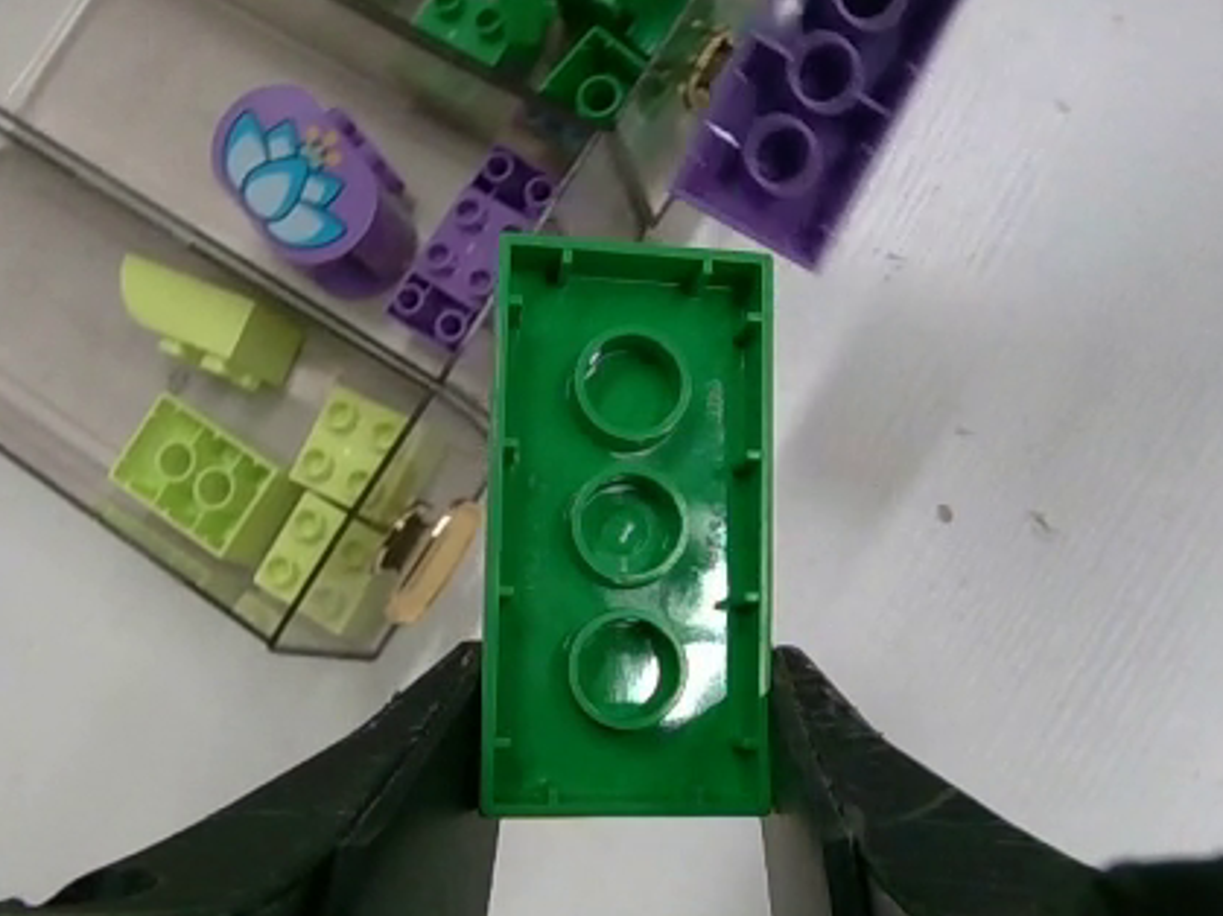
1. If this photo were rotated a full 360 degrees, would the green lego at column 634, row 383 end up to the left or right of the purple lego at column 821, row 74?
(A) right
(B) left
B
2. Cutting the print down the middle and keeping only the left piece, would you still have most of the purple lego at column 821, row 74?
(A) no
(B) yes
A
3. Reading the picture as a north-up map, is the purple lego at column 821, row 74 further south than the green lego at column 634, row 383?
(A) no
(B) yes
A
